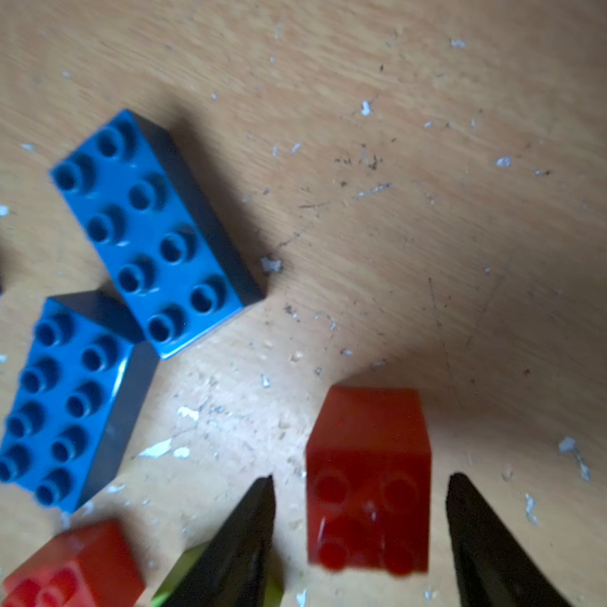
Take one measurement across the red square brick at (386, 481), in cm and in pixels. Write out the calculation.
Physical size ≈ 3.0 cm
Edges: (306, 479), (430, 483)
Apparent size = √((430 − 306)² + (483 − 479)²) = 124 px
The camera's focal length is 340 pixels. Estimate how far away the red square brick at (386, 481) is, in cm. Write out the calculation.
Depth = focal length × physical size ÷ apparent size = 340 × 3.0 ÷ 124 = 8.2 cm
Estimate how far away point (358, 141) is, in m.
0.11
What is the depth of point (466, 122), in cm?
10.7
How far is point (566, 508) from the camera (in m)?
0.12
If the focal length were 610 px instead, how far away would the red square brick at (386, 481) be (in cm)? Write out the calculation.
Depth = focal length × physical size ÷ apparent size = 610 × 3.0 ÷ 124 = 14.8 cm
